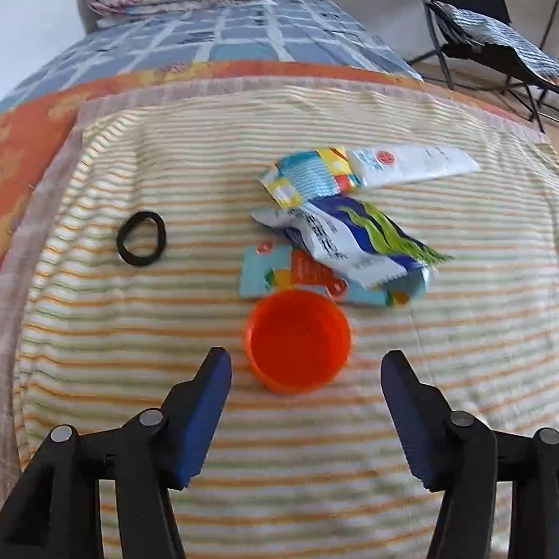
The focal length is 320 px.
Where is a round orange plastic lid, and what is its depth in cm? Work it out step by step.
Location: (297, 334)
Endpoints: (280, 291), (315, 388)
Size in the image = √((315 - 280)² + (388 - 291)²) = 103 px
Real size ≈ 4.8 cm
Depth = focal length × real size / size in the image = 320 × 4.8 / 103 = 14.9 cm
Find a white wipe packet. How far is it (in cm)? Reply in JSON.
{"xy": [384, 165], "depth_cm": 22.3}
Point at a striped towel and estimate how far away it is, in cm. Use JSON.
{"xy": [306, 505], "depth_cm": 11.3}
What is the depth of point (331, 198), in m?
0.19
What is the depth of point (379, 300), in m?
0.17
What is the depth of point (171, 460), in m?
0.07
